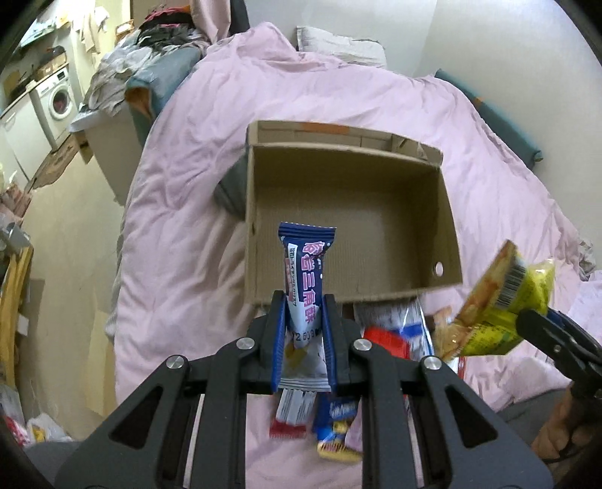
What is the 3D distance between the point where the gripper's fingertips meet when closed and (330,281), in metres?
0.202

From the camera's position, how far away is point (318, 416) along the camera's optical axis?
211 millimetres

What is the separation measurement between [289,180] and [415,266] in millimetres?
249

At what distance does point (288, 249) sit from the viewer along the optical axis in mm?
111

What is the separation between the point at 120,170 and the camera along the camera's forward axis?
25.94 inches

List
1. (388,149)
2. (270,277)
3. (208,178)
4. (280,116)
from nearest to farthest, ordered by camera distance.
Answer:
1. (270,277)
2. (208,178)
3. (388,149)
4. (280,116)

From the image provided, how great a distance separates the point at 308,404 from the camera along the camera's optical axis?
206mm

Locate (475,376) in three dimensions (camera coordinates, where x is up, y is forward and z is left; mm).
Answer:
(-225, 255, -288)

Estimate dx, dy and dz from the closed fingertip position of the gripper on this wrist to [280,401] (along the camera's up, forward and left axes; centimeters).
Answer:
(-13.8, 7.7, 2.3)

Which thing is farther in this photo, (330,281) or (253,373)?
(330,281)

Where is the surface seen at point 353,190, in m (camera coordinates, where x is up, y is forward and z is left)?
(0.085, 0.375, -0.085)

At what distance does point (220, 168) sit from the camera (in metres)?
0.425

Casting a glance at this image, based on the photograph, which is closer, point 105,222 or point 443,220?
point 443,220

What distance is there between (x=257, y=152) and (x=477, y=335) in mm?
284

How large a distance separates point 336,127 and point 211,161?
10.39 inches

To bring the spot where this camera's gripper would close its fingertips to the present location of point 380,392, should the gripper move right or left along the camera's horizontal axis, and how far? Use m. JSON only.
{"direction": "right", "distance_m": 0.023}

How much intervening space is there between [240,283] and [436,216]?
309mm

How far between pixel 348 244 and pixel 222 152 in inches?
12.76

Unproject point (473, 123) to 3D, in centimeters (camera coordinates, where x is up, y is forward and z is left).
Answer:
(55.1, 76.2, -80.0)

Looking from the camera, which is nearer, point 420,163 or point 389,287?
point 420,163

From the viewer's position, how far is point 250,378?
65 millimetres

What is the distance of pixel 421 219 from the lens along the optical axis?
35.3 centimetres

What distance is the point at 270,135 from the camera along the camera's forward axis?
408 mm

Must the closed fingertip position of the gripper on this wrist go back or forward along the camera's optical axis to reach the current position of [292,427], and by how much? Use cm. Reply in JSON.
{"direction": "forward", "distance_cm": 6.9}

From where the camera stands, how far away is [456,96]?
0.808 m

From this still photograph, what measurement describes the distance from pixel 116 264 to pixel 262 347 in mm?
1047

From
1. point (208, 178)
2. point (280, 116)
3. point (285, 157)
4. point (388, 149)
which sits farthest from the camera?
point (280, 116)
